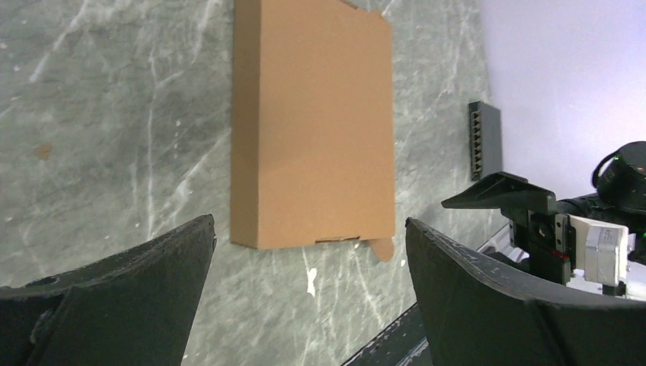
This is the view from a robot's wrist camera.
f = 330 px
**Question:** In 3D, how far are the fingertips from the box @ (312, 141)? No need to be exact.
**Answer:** ~178 millimetres.

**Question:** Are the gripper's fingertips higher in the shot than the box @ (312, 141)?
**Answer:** No.

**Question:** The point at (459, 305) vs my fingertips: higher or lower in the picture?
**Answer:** Lower.

